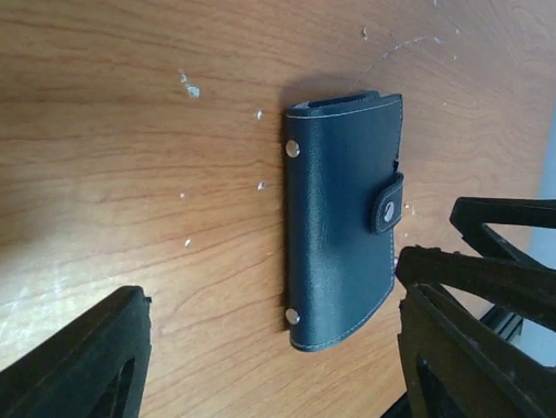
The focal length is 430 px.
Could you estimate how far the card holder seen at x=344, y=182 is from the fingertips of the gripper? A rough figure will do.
About 0.09 m
